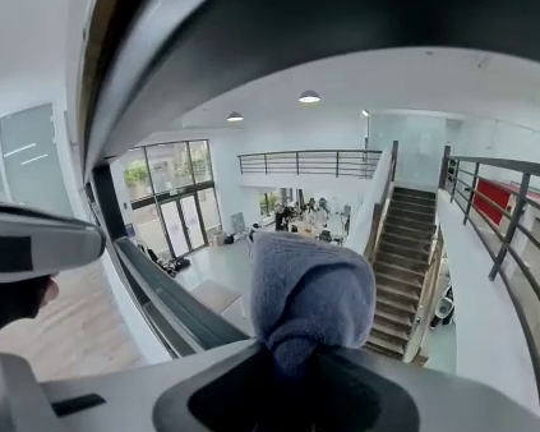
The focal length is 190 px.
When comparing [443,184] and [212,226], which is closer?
[443,184]

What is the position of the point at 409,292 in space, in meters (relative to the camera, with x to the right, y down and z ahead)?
(2.927, 1.506, 3.254)

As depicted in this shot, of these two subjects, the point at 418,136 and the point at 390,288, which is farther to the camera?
the point at 418,136

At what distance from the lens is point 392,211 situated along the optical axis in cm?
470.2

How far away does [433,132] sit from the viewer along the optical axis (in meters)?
5.289

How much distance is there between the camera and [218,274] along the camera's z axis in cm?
691.5

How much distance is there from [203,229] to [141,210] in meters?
2.941

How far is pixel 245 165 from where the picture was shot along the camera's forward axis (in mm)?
9236

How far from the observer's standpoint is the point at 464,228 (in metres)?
1.982

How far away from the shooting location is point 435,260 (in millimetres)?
3050

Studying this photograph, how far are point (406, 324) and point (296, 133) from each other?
7120mm

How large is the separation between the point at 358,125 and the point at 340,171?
5.464 ft

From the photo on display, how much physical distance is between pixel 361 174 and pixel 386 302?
4.307 m

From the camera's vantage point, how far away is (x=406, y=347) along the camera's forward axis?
8.563ft

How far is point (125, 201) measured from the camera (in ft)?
20.645

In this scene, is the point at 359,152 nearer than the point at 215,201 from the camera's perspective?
Yes

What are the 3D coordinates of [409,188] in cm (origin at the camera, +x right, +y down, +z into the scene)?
(401.9, -93.7, 491.4)
